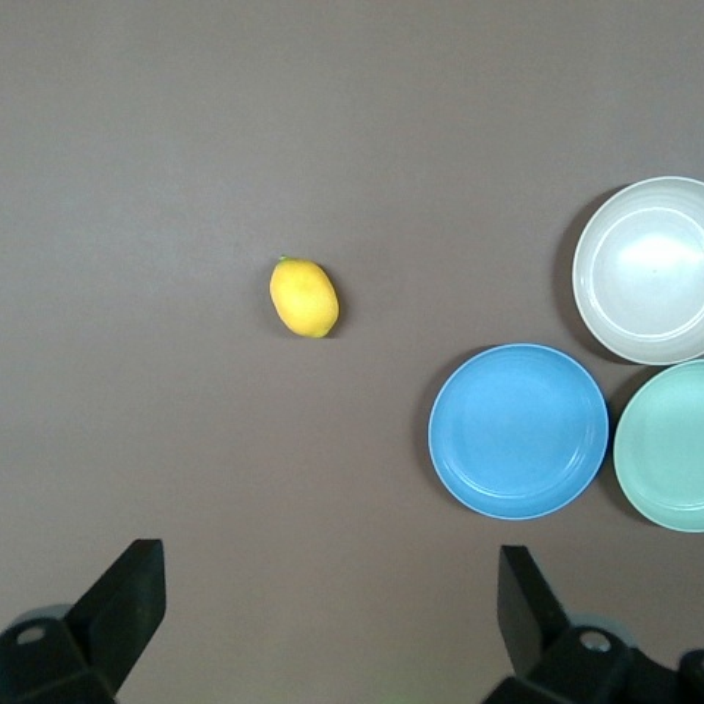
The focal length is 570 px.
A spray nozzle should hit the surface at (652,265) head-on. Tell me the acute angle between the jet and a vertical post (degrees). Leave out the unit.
1
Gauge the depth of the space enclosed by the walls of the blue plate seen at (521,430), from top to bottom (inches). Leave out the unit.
0.6
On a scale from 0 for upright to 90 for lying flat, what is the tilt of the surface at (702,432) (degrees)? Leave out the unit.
89
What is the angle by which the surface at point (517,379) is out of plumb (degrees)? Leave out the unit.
87
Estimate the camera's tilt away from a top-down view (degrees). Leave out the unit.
7
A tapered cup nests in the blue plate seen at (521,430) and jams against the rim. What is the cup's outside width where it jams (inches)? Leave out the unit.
7.3
